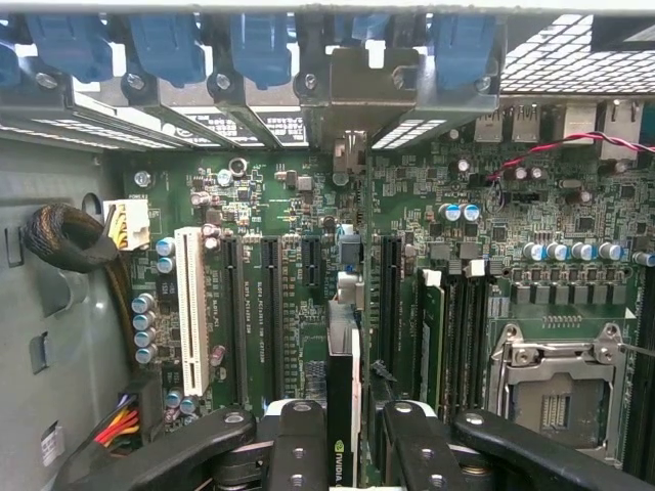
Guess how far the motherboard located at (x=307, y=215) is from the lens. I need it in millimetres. 207 millimetres from the camera.
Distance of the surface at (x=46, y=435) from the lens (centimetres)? Its depth is about 15.7 centimetres.
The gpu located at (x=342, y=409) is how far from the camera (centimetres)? About 13.5 centimetres from the camera.
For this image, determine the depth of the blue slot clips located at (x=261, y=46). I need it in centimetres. About 8.0 centimetres from the camera.
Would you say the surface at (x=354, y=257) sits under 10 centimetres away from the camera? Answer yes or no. no
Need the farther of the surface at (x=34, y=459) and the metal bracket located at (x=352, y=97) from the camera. The surface at (x=34, y=459) is further.
